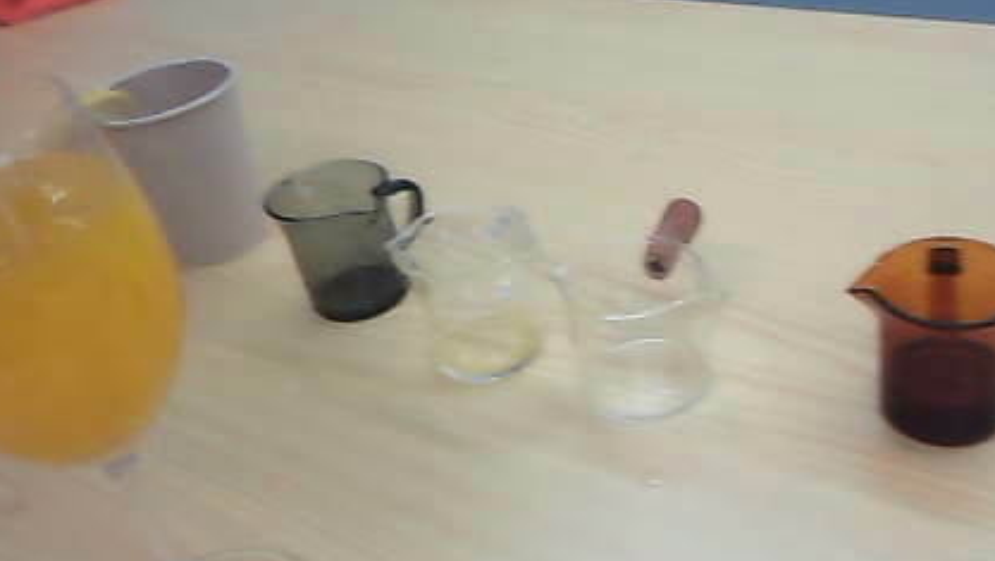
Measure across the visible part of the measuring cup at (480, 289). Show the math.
True span ~ 5.8 cm
Edge pixels: (426, 311), (535, 268)
Span in pixels = sqrt((535 - 426)**2 + (311 - 268)**2) = 117 px
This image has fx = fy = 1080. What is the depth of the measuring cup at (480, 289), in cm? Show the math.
Distance = focal length * true span / span in pixels = 1080 * 5.8 / 117 = 53.5 cm
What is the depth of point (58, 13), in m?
1.004
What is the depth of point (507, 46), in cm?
80.5
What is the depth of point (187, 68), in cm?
59.5
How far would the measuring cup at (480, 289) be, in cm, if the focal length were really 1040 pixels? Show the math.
Distance = focal length * true span / span in pixels = 1040 * 5.8 / 117 = 51.6 cm
